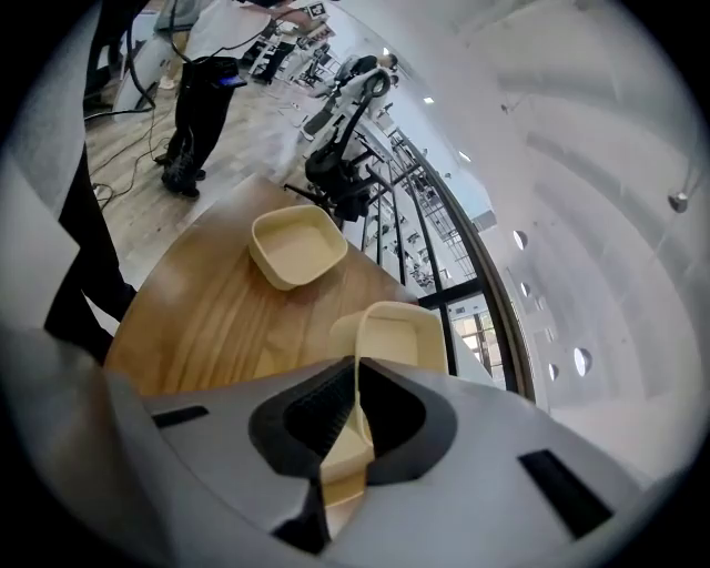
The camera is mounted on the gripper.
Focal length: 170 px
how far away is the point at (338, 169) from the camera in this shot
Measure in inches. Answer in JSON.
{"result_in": 40.9}
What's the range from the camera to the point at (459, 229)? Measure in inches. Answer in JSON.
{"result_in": 28.8}
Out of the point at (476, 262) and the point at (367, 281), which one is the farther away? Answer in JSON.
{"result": "point at (476, 262)"}
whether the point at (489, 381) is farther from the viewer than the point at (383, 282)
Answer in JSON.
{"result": true}
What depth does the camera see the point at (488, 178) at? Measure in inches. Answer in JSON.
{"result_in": 162.4}
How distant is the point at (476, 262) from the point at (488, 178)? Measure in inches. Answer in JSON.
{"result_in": 241.8}
